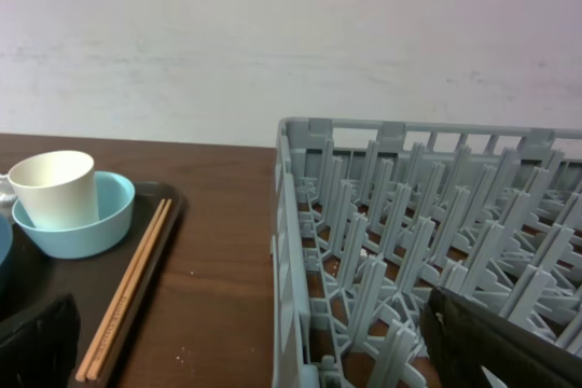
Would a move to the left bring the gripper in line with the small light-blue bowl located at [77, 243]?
yes
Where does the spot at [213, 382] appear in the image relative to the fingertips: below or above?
below
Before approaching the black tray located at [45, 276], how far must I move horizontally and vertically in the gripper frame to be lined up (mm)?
193 mm to the left / 141 mm down
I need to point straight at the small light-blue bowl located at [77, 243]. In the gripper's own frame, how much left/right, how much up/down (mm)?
167 mm to the left / 117 mm down
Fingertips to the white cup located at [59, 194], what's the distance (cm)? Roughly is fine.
around 28 cm
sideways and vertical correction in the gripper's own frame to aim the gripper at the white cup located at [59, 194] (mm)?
170 mm to the left / 62 mm down
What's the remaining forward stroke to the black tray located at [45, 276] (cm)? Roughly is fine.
around 20 cm
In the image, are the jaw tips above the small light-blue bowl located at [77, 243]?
no
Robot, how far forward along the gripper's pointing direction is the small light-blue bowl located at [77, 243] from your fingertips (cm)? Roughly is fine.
around 22 cm
